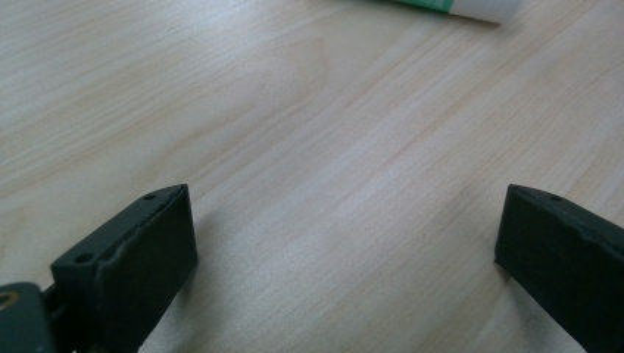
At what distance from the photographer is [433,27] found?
5.94 inches

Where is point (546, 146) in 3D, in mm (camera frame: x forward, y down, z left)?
(122, -12, -91)

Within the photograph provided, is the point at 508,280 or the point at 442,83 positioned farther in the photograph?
the point at 442,83

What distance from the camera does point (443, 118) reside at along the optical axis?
0.13m

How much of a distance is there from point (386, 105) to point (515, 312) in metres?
0.09

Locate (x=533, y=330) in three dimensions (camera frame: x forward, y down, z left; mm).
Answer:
(94, 46, -66)

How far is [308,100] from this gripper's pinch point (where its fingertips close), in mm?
44

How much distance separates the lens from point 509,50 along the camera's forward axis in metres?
0.14

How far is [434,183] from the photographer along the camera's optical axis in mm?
116

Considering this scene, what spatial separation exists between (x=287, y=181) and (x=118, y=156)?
66 millimetres

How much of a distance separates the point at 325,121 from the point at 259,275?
0.06 m

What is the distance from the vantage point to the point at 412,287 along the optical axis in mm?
100

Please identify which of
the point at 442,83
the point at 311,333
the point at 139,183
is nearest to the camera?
the point at 311,333

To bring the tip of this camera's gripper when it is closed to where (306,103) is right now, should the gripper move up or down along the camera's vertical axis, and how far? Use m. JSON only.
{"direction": "up", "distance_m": 0.037}

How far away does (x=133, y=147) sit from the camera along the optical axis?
122 millimetres

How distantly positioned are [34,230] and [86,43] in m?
0.09

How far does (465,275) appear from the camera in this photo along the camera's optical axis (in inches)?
4.00

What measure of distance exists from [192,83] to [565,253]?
0.14 m

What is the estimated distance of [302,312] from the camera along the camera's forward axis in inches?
3.81

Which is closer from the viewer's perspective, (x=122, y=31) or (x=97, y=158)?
(x=97, y=158)

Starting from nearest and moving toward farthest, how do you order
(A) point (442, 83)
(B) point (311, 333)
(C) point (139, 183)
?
(B) point (311, 333) → (C) point (139, 183) → (A) point (442, 83)

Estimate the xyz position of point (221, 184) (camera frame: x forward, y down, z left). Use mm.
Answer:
(116, 3, 33)

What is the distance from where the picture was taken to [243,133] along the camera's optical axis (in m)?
0.12

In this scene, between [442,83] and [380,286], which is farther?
[442,83]

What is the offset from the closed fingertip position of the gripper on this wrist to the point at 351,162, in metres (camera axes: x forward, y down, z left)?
(0.006, -0.013, -0.005)

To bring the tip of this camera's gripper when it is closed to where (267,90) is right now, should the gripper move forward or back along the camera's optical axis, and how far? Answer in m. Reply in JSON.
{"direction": "forward", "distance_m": 0.021}

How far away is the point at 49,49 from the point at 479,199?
19.4 cm
